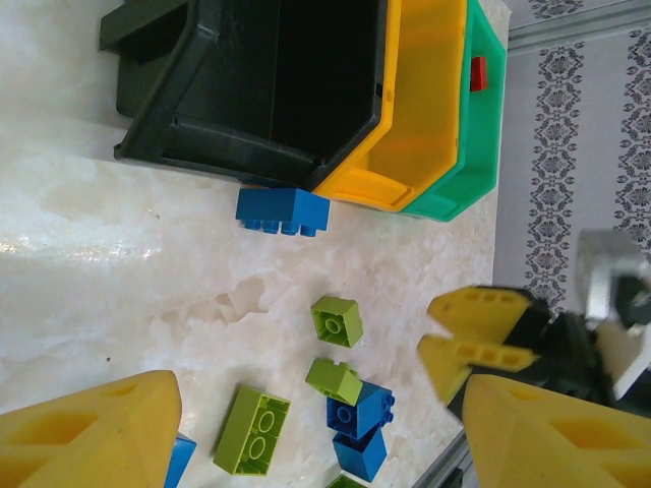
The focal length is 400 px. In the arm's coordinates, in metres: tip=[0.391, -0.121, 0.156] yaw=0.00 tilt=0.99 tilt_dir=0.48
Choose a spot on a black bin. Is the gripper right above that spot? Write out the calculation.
Black bin: pixel (258, 92)
Spot straight below the gripper: (69, 312)
Gap right in the image ≈ 0.109 m
Gap up in the image ≈ 0.123 m
Image right, in the arm's axes = (cos(yaw), sin(yaw)) = (cos(0.00), sin(0.00)) = (1.000, 0.000)
Image up, in the arm's axes = (-sin(yaw), cos(yaw)) = (0.000, 1.000)
Move = gap right × image right + gap up × image up = 0.109 × (1.000, 0.000) + 0.123 × (0.000, 1.000) = (0.109, 0.123) m
Goal = tip + move = (0.391, -0.121) + (0.109, 0.123) = (0.500, 0.002) m
Distance to move = √(0.109² + 0.123²) = 0.164 m
Lined up (within 0.02 m)? 0.164 ≥ 0.02, so no
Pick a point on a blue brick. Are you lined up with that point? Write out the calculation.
Blue brick: pixel (290, 210)
Spot straight below the gripper: (69, 312)
Gap right in the image ≈ 0.094 m
Gap up in the image ≈ 0.047 m
Image right, in the arm's axes = (cos(yaw), sin(yaw)) = (cos(0.00), sin(0.00)) = (1.000, 0.000)
Image up, in the arm's axes = (-sin(yaw), cos(yaw)) = (0.000, 1.000)
Move = gap right × image right + gap up × image up = 0.094 × (1.000, 0.000) + 0.047 × (0.000, 1.000) = (0.094, 0.047) m
Goal = tip + move = (0.391, -0.121) + (0.094, 0.047) = (0.485, -0.074) m
Distance to move = √(0.094² + 0.047²) = 0.105 m
Lined up (within 0.02 m)? 0.105 ≥ 0.02, so no
